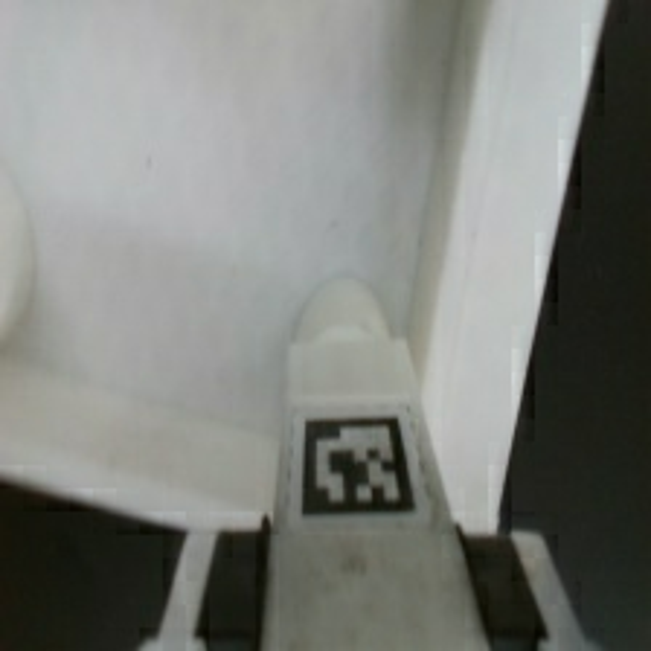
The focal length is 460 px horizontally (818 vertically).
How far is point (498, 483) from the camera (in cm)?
13.2
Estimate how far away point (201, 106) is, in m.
0.140
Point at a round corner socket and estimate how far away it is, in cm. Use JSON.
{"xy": [344, 309], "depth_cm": 14.5}
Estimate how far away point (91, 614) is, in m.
0.177
